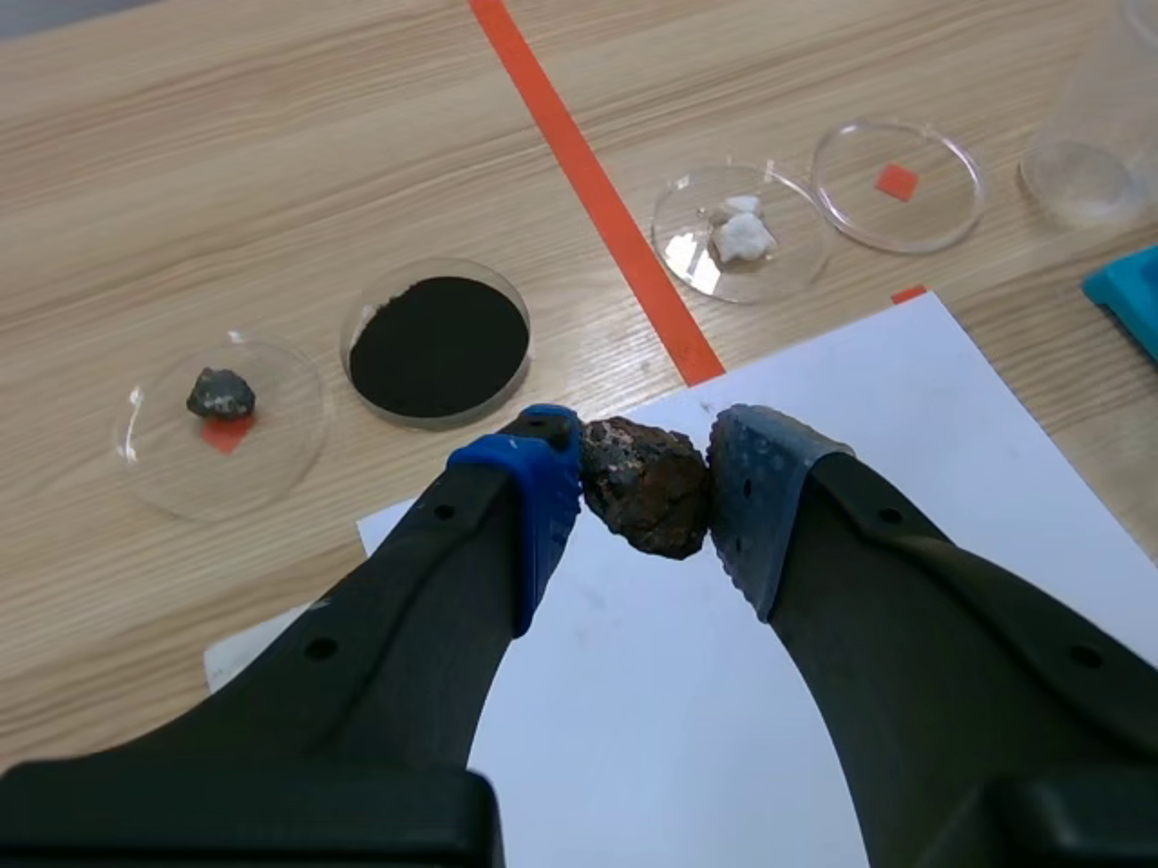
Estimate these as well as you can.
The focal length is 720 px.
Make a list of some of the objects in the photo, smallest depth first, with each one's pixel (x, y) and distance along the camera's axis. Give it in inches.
- white paper sheet: [232, 655]; 10.3 in
- white paper sheet: [645, 715]; 10.5 in
- dark gray rock: [223, 395]; 12.0 in
- clear petri dish: [180, 463]; 12.2 in
- orange square sticker: [225, 436]; 12.4 in
- black powder: [444, 346]; 13.1 in
- orange tape strip: [693, 357]; 13.1 in
- clear plastic cup: [1093, 160]; 13.5 in
- white rock: [744, 235]; 13.7 in
- white rock: [731, 207]; 14.1 in
- clear petri dish: [681, 228]; 14.4 in
- clear petri dish: [894, 187]; 15.0 in
- orange square sticker: [898, 181]; 15.0 in

